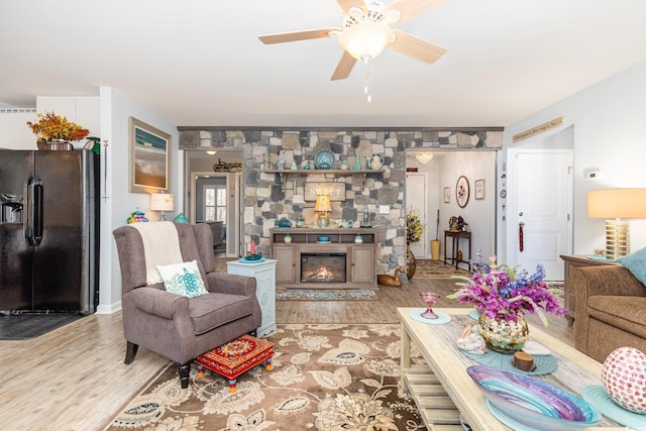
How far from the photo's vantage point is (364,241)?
195 inches

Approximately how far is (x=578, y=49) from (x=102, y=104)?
466 centimetres

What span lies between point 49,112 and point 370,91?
3.87m

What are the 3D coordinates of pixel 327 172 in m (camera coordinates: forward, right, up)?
(4.91, 0.07, 0.68)

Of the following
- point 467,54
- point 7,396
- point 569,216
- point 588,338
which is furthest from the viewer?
point 569,216

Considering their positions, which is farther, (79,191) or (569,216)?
(569,216)

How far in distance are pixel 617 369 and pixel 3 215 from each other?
4.95 meters

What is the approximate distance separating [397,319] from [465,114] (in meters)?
3.02

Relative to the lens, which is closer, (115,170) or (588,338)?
(588,338)

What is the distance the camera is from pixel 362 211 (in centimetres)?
515

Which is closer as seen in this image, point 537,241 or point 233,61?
point 233,61

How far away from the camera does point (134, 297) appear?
7.07ft

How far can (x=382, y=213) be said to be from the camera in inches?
203

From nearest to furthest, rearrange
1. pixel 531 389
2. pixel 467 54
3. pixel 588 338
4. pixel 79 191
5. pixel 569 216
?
pixel 531 389
pixel 588 338
pixel 467 54
pixel 79 191
pixel 569 216

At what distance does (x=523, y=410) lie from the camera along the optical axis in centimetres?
90

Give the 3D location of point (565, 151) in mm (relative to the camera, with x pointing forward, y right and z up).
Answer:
(4469, 3443, 902)

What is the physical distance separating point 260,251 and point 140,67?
3.02 m

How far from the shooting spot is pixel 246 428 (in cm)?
160

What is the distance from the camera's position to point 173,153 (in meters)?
4.94

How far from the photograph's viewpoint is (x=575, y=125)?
3.63m

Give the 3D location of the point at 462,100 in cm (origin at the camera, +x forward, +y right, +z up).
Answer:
(386, 171, 141)

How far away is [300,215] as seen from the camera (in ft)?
16.9

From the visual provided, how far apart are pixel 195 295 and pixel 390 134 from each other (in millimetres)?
3914
